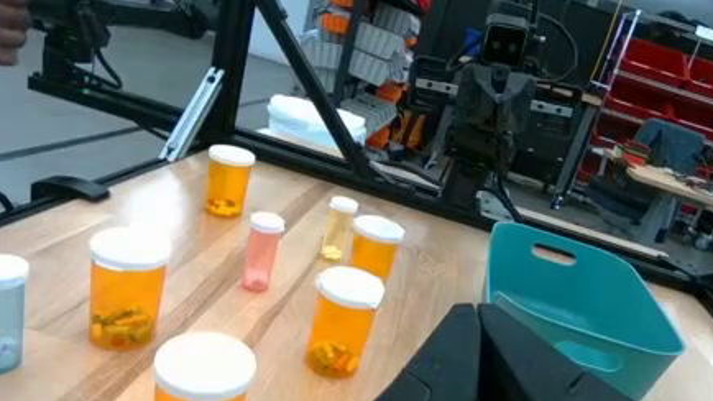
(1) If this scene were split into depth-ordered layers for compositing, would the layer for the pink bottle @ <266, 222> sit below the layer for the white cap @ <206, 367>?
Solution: Yes.
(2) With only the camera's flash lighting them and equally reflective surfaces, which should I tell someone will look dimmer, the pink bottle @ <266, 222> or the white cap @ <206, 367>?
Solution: The pink bottle.
